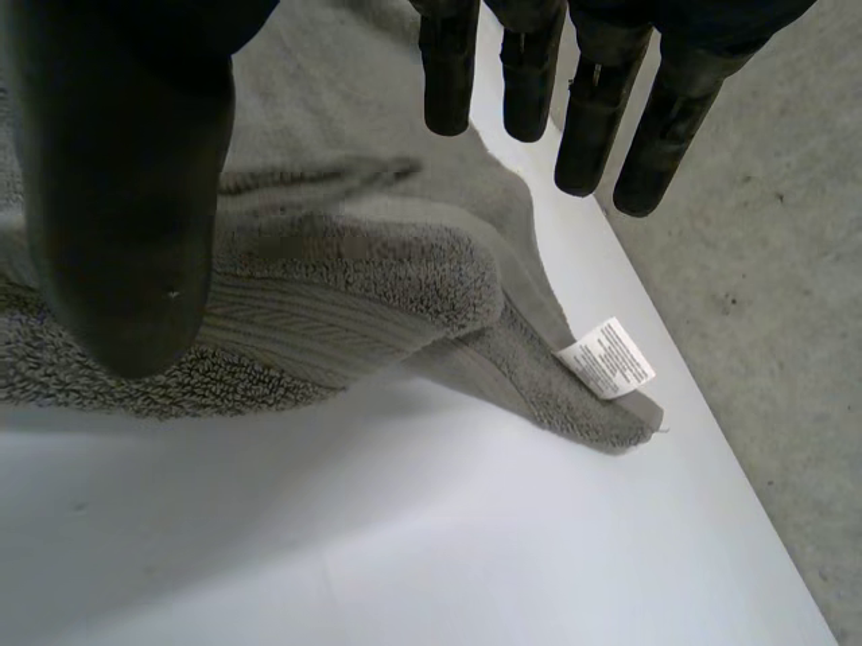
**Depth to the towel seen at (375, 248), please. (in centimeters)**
21.2

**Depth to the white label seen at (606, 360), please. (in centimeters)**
30.8

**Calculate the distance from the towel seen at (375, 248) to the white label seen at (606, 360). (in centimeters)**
16.6

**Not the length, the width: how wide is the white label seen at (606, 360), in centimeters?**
3.6

